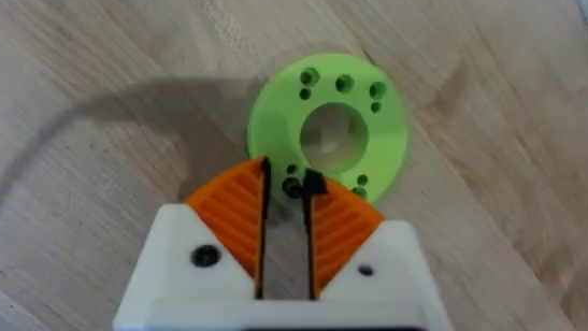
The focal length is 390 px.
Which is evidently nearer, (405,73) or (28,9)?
(28,9)

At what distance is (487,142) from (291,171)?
0.135m

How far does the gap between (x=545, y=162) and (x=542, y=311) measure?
106 millimetres

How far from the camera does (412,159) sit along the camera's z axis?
0.793 feet

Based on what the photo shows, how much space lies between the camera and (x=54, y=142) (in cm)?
19.1

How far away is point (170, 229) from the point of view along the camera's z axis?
151 mm

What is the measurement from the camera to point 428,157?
0.244 metres

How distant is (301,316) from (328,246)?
0.161 feet

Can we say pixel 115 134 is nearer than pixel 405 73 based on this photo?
Yes

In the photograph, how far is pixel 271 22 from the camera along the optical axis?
209 mm

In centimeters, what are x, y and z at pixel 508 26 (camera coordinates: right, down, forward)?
(13.2, -8.6, 24.5)

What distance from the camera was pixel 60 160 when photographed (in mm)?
193

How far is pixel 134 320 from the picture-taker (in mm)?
117

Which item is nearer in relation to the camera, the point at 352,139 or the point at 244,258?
the point at 244,258

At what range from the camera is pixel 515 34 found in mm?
247

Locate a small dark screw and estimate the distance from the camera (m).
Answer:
[297,186], 0.202 m

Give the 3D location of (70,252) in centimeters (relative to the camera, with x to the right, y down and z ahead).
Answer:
(-11.6, 4.5, 20.0)

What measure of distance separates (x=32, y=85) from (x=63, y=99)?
0.015m
